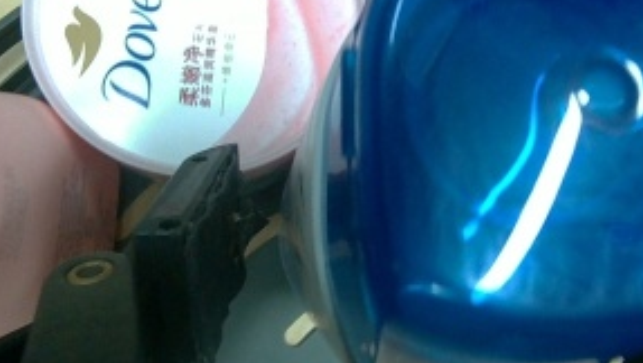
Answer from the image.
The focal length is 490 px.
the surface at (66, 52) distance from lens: 13.1 cm.
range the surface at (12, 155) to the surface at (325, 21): 8.9 cm.
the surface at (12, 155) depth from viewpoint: 11.4 cm.
